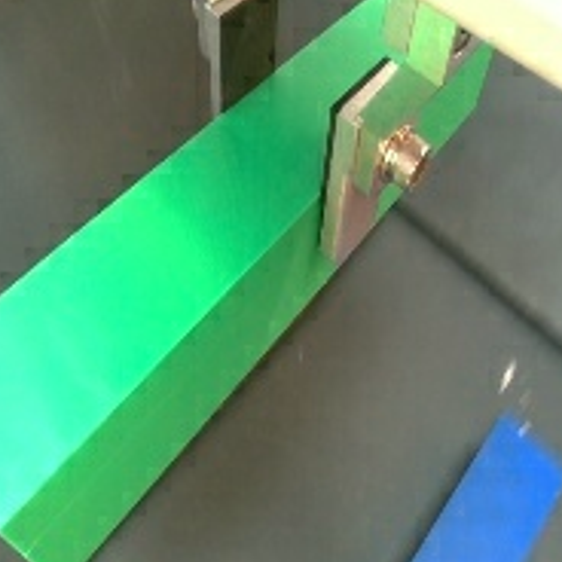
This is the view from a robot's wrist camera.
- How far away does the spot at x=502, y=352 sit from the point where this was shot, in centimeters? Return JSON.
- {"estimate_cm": 32.4}
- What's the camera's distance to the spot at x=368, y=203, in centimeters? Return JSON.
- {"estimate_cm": 14.8}
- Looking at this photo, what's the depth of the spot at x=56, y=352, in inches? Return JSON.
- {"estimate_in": 4.5}
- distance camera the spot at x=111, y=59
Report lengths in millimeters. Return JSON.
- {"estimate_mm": 254}
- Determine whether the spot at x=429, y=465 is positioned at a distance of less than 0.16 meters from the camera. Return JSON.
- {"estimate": false}
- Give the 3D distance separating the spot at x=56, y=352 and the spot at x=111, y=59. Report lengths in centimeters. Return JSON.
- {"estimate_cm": 17.8}
